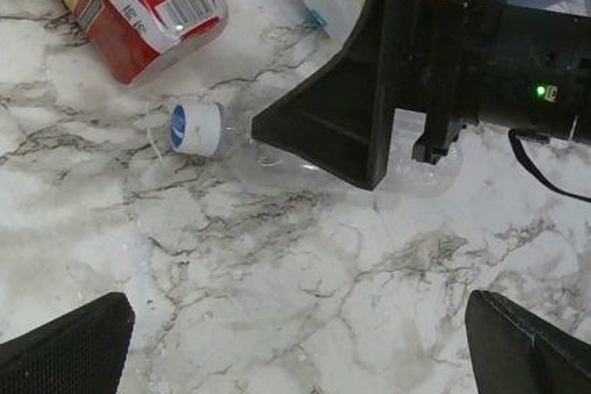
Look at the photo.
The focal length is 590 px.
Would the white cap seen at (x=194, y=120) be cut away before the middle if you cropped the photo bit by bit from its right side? no
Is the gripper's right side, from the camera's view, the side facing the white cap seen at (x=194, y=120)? no
